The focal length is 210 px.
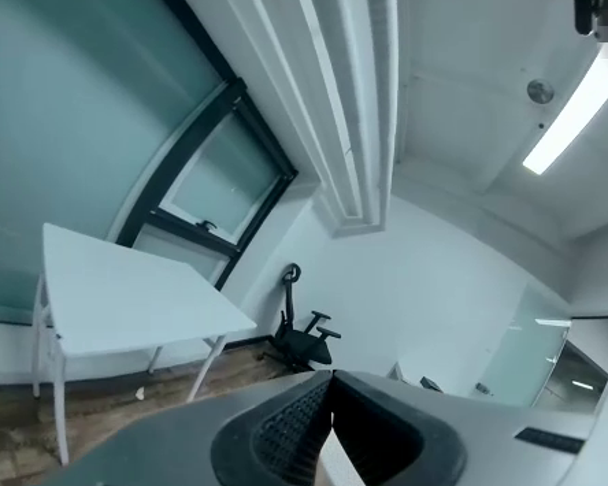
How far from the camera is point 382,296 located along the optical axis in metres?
2.096

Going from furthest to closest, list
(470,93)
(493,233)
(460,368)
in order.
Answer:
(493,233) → (460,368) → (470,93)

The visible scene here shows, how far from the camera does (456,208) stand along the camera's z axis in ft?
7.073

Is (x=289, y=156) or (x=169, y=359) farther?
(x=289, y=156)

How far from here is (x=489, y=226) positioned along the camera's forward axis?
1.944 m

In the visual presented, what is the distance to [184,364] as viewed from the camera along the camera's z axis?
1264 millimetres

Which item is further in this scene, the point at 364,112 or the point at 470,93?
the point at 470,93

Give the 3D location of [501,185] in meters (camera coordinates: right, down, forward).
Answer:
(2.533, -0.837, 1.981)

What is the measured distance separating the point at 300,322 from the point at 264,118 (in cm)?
202.9

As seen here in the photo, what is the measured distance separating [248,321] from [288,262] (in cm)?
103.1

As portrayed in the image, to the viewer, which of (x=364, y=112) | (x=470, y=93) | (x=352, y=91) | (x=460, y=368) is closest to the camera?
(x=352, y=91)

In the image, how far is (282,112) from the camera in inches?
43.87

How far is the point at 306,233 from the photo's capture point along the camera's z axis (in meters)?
1.964

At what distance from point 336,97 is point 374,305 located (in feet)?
6.332

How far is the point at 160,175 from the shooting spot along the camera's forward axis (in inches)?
37.97

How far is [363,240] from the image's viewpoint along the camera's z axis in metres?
2.390

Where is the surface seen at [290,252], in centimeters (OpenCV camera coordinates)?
(-12.0, 8.6, 188.9)

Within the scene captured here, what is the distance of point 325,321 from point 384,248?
1.081 m

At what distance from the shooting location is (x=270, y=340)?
7.862ft

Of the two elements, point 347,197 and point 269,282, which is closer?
point 269,282

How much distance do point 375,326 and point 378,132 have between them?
6.019 feet

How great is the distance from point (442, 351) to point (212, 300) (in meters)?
2.194

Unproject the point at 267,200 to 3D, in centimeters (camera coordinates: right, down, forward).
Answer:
(-30.6, -35.9, 174.3)
